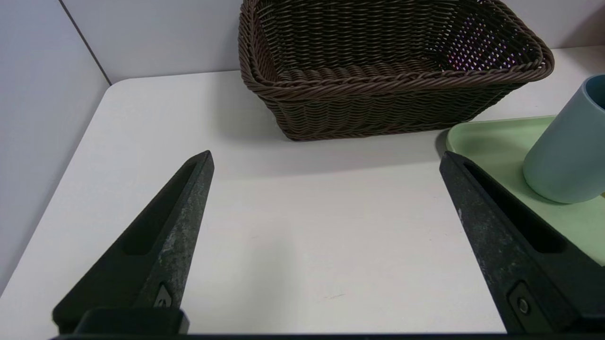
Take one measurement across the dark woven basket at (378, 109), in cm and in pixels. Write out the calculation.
Physical size ≈ 28.1 cm
Edge pixels: (240, 70), (553, 70)
Size in the image = 553 - 240 = 313 px
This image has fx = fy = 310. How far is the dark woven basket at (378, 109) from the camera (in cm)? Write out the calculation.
Distance from the camera = focal length × physical size / size in the image = 310 × 28.1 / 313 = 27.8 cm
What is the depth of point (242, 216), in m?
0.295
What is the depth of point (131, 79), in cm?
43.9
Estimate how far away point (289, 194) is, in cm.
30.9
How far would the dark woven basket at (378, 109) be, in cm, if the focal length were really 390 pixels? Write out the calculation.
Distance from the camera = focal length × physical size / size in the image = 390 × 28.1 / 313 = 35.0 cm
